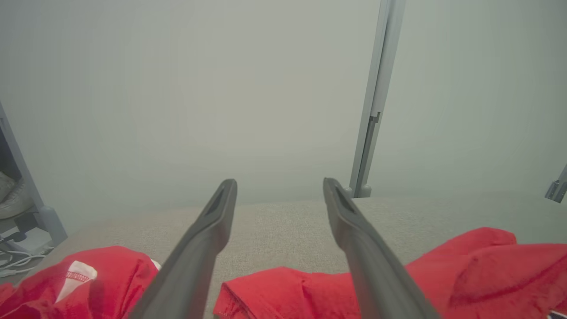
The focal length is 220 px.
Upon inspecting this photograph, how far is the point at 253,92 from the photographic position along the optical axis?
0.59 meters

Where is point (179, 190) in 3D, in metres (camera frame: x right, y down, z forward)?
(-0.323, 0.064, 0.668)

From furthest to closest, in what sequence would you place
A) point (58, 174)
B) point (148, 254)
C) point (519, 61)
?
point (519, 61) > point (58, 174) > point (148, 254)

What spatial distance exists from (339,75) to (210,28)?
355 millimetres

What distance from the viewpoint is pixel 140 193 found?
0.65 m

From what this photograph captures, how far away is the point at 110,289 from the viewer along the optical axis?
21.4 cm

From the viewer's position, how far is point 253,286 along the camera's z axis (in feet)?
0.75

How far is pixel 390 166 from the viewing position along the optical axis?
30.41 inches

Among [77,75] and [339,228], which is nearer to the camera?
[339,228]

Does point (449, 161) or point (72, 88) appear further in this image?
point (449, 161)

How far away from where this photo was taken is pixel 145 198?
0.66 metres

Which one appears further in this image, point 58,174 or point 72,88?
point 58,174

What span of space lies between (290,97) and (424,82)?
422 millimetres

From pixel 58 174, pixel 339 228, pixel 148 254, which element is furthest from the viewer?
pixel 58 174

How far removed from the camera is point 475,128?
2.471 feet

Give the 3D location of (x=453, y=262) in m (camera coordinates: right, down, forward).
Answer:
(0.182, 0.100, 0.226)

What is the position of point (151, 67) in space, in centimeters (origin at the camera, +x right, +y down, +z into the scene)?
(-32.8, -25.4, 52.6)

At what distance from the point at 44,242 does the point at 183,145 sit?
0.76 metres

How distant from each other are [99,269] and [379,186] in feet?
2.63

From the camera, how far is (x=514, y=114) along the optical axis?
751mm

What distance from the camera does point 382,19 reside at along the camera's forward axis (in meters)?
0.57

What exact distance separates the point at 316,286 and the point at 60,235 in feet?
2.86

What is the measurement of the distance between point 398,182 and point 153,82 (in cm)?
84.4
